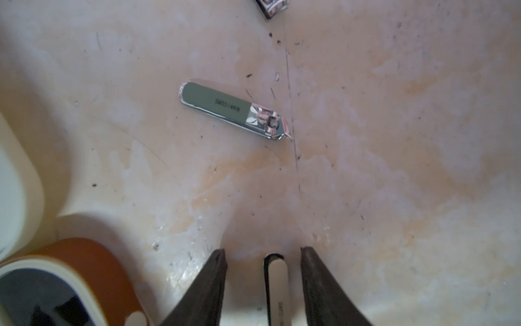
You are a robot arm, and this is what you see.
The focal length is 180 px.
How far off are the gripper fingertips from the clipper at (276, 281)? About 14 mm
